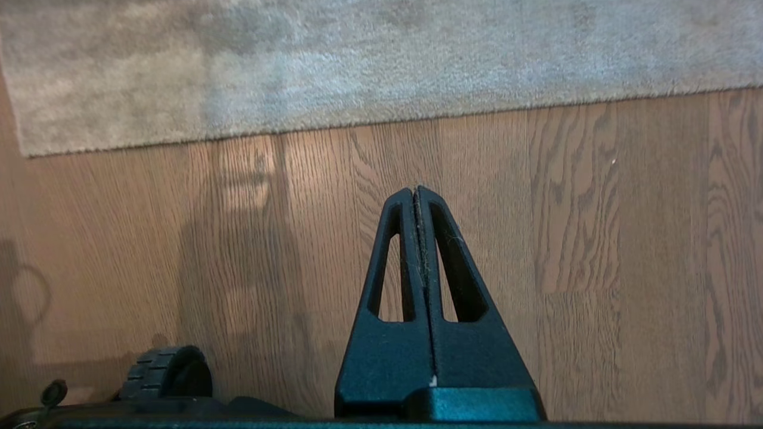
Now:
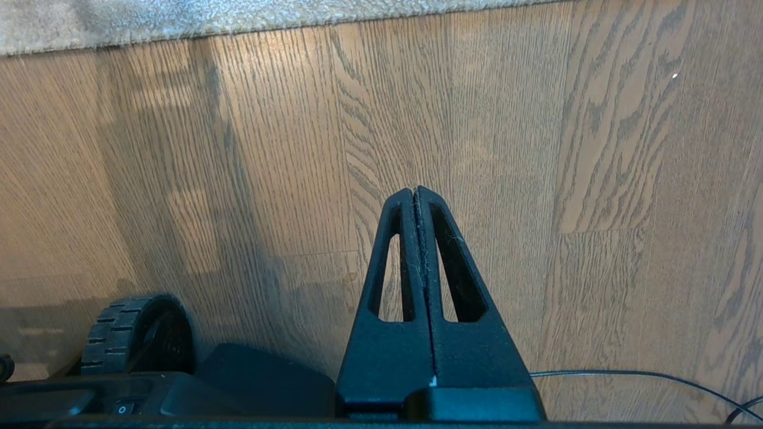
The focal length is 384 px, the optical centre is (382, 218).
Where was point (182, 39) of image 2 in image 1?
[242, 137]
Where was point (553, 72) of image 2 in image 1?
[519, 159]
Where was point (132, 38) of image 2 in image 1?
[207, 135]
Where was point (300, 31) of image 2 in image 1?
[328, 131]
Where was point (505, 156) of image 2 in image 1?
[489, 224]
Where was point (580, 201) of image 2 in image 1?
[556, 263]
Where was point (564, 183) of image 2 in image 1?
[540, 247]
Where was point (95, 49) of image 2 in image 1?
[179, 143]
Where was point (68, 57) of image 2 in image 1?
[158, 149]
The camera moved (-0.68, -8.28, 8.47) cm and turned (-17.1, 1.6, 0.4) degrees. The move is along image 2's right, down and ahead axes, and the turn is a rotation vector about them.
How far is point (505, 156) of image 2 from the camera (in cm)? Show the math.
In image 1: (489, 224)
Lens distortion: small
Without the rotation = (489, 224) rotated by (17.1, -1.6, -0.4) degrees = (481, 106)
Parallax in y = 106 - 156 = -50 px
Pixels from centre = 106 - 218 = -112 px
Depth = (focal length * move down - pixels from centre * move ahead) / parallax = (384 * (-8.28) - (-112) * 8.47) / (-50) = (-3179.52 - (-948.64)) / (-50) = -2230.88 / (-50) = 44.6 cm
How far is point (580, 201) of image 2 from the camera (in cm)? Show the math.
In image 1: (556, 263)
Lens distortion: small
Without the rotation = (556, 263) rotated by (17.1, -1.6, -0.4) degrees = (545, 146)
Parallax in y = 146 - 201 = -55 px
Pixels from centre = 146 - 218 = -72 px
Depth = (focal length * move down - pixels from centre * move ahead) / parallax = (384 * (-8.28) - (-72) * 8.47) / (-55) = (-3179.52 - (-609.84)) / (-55) = -2569.68 / (-55) = 46.7 cm
